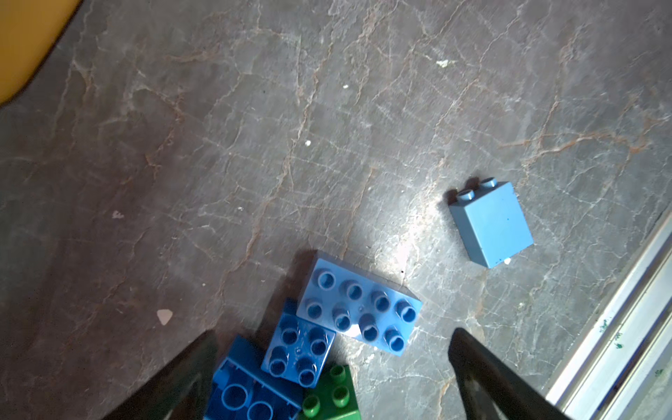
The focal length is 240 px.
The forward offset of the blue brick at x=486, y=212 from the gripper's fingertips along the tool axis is 2 inches.
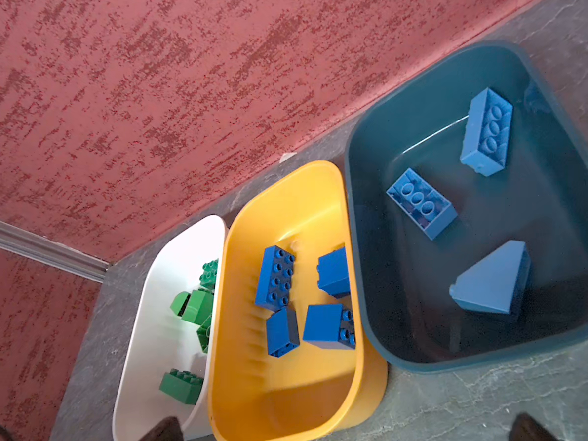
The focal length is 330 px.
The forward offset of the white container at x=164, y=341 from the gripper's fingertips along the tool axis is 11 inches.
